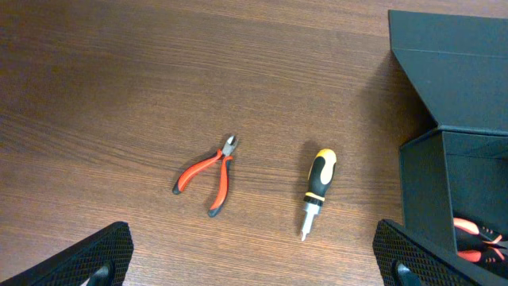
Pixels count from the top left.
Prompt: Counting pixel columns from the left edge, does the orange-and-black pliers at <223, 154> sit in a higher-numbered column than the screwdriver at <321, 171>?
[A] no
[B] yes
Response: A

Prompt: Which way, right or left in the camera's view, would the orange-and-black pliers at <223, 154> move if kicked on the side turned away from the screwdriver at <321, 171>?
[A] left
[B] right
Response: B

